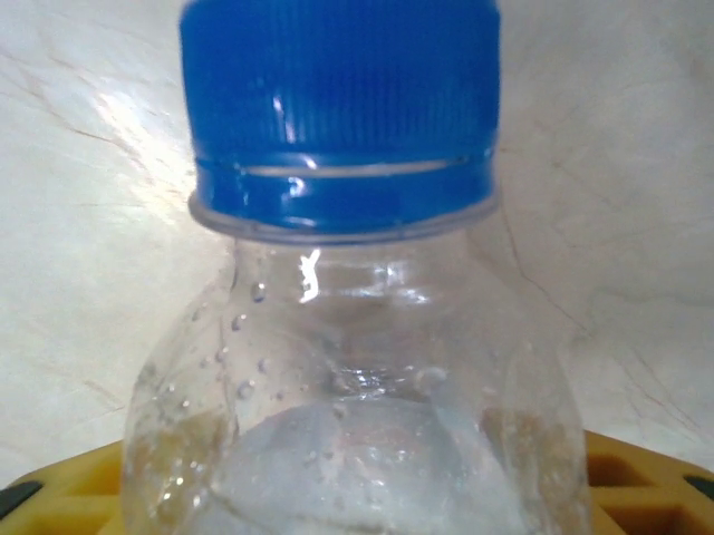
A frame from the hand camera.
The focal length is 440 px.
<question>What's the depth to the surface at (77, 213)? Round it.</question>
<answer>10 cm</answer>
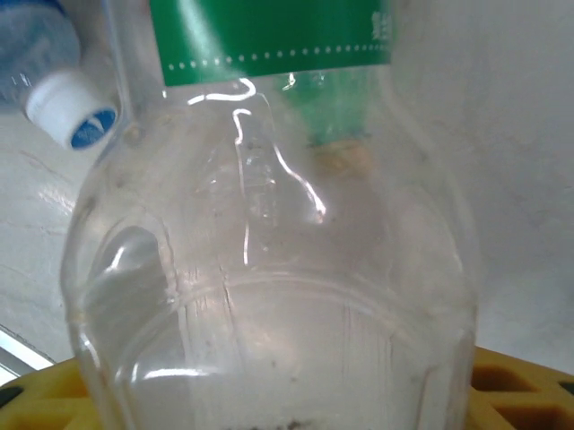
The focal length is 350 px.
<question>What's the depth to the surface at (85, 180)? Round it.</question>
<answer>19 cm</answer>
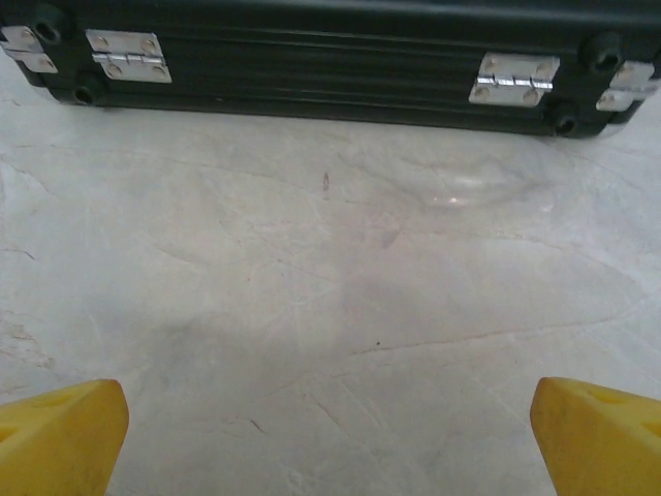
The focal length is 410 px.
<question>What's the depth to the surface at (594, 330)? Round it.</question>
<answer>15 cm</answer>
